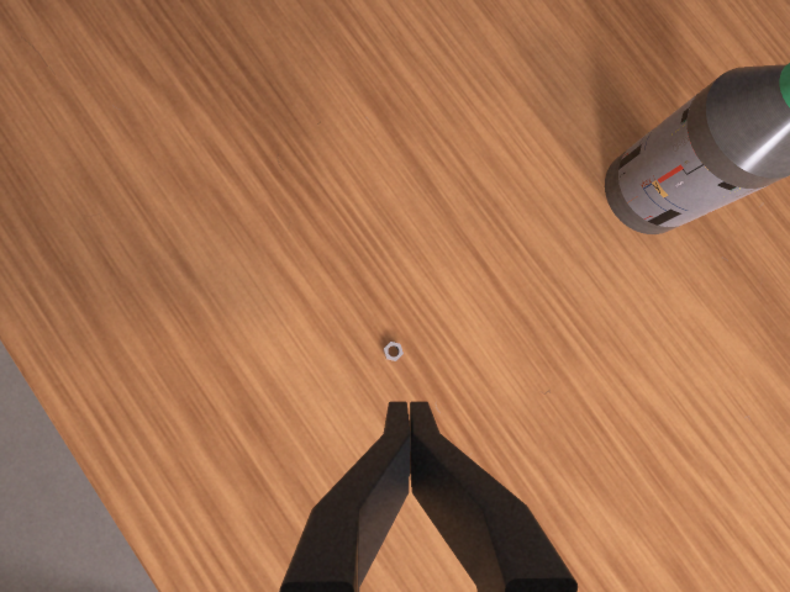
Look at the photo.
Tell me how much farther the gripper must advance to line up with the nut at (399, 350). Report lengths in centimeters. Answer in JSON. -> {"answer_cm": 9.2}
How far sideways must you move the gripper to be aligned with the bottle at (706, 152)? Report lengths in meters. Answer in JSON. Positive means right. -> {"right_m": 0.146}
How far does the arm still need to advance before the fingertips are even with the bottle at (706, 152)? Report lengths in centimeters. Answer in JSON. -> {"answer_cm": 8.4}
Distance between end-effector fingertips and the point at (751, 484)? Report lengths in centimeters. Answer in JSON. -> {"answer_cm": 24.1}
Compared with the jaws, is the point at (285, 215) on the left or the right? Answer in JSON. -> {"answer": "left"}
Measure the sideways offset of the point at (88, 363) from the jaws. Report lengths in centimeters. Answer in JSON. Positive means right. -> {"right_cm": -15.9}
